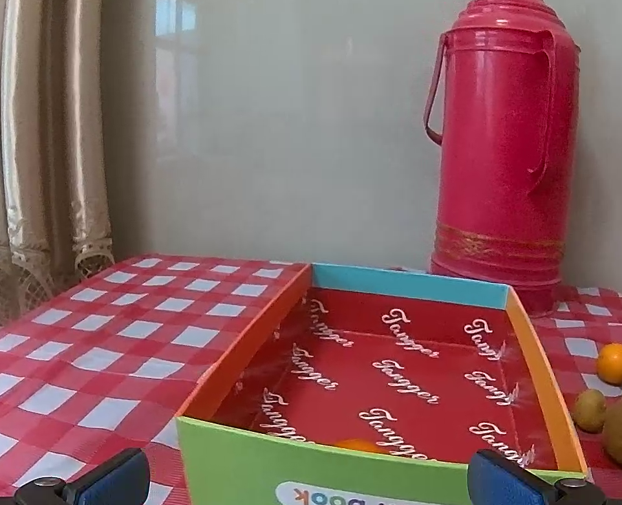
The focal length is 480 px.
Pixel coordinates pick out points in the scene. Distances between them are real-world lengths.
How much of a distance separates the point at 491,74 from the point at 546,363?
0.297 metres

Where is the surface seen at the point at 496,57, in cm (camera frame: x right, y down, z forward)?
(17.3, -19.1, 41.1)

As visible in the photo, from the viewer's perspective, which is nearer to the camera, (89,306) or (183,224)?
(89,306)

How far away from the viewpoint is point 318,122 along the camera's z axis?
620 millimetres

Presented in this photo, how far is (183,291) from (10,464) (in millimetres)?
303

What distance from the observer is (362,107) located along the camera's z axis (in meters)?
0.602

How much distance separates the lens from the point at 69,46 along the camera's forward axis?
581 millimetres

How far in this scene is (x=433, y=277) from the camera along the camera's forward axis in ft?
1.253

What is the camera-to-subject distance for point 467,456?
0.244 meters

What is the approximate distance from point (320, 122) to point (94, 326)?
1.238 ft

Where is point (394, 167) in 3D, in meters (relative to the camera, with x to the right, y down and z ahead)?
(0.106, -0.111, 0.609)

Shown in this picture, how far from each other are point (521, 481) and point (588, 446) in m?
0.204

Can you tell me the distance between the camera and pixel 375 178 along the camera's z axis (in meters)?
0.618

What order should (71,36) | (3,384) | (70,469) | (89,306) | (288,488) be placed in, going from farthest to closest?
(71,36)
(89,306)
(3,384)
(70,469)
(288,488)

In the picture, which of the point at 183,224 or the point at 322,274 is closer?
the point at 322,274

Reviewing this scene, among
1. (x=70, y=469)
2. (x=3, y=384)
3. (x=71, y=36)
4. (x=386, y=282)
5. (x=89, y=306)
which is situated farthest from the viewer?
(x=71, y=36)

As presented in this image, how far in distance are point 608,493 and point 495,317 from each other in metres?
0.182

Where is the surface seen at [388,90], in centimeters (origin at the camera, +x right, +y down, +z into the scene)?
(9.7, -21.0, 58.9)

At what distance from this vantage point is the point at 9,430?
0.820ft

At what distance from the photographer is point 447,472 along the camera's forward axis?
155mm

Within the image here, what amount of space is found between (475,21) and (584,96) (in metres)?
0.217

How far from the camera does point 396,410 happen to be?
290 millimetres

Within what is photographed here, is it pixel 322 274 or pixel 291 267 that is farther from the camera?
pixel 291 267
